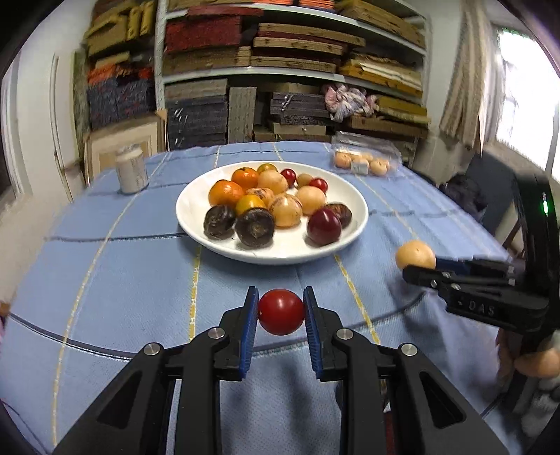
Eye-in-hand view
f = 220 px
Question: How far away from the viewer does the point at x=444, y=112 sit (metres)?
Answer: 1.033 metres

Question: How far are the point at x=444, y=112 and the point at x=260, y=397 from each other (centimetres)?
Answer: 184.1 centimetres

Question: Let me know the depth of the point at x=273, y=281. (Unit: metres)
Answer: 0.213 metres

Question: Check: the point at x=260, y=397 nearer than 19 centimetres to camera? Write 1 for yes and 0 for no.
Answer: 1

